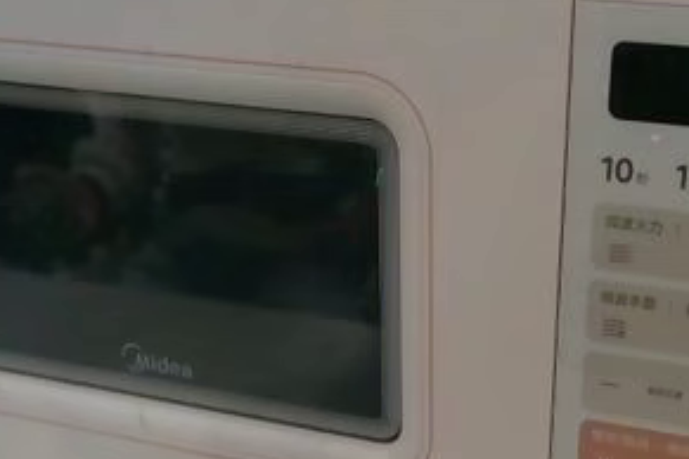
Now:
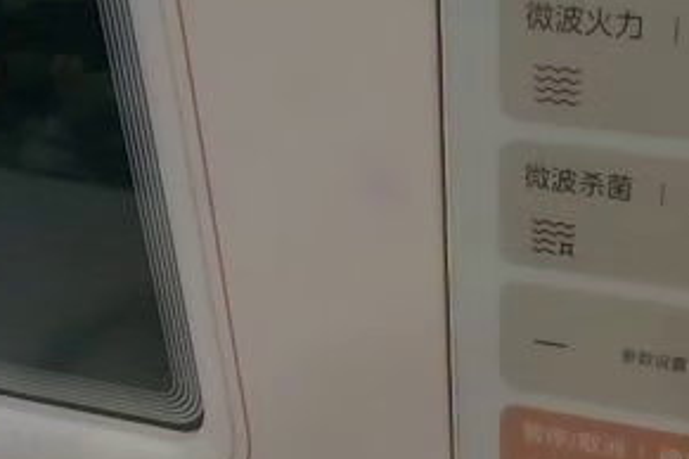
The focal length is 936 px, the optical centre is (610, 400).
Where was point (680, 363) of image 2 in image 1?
[679, 394]
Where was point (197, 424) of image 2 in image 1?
[396, 437]
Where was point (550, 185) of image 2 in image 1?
[614, 301]
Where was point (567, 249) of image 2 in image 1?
[621, 334]
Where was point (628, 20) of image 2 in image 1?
[655, 225]
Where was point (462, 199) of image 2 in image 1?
[568, 308]
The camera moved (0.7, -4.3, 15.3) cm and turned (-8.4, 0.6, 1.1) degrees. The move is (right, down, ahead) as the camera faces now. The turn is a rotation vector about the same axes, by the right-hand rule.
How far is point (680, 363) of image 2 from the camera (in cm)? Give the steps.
Same point in image 1: (679, 394)
Lens distortion: small
With the camera's turn undone = (679, 394) rotated by (8.4, -0.6, -1.1) degrees = (668, 254)
Shift in y = 254 − 363 = -109 px
Pixels from centre = 254 − 400 = -146 px
Depth = (focal length × move down − pixels from centre × move ahead) / shift = (936 × (-4.3) − (-146) × 15.3) / (-109) = (-4024.8 − (-2233.8)) / (-109) = -1791 / (-109) = 16.4 cm
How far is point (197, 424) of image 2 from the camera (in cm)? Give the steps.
Same point in image 1: (396, 437)
Lens distortion: small
With the camera's turn undone = (396, 437) rotated by (8.4, -0.6, -1.1) degrees = (384, 304)
Shift in x = 384 − 197 = 187 px
Pixels from centre = 384 − 610 = -226 px
Depth = (focal length × move right − pixels from centre × move ahead) / shift = (936 × 0.7 − (-226) × 15.3) / 187 = (655.2 − (-3457.8)) / 187 = 4113 / 187 = 22.0 cm
